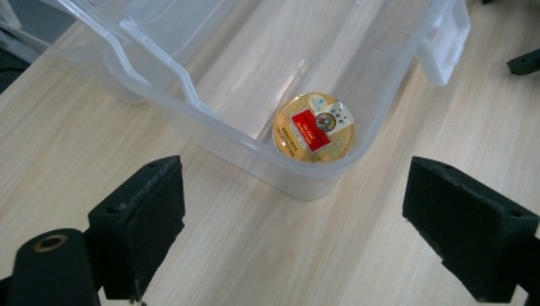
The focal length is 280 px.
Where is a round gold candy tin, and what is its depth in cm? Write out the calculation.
Location: (313, 121)
Edges: (274, 127), (354, 127)
Size in pixels = 354 - 274 = 80 px
Actual size ≈ 6.8 cm
Depth = focal length × actual size / size in pixels = 280 × 6.8 / 80 = 23.8 cm
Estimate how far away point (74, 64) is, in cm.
31.7
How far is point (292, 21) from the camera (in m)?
0.32
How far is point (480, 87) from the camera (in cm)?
26.9
